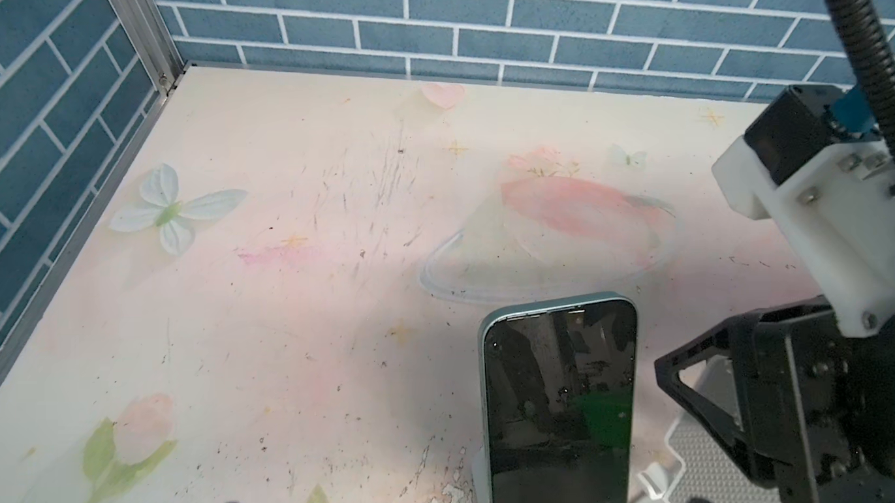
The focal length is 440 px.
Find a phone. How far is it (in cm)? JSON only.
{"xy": [556, 348], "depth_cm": 19.0}
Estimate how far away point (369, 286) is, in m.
0.393
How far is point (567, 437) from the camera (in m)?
0.204
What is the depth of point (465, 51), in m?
0.576
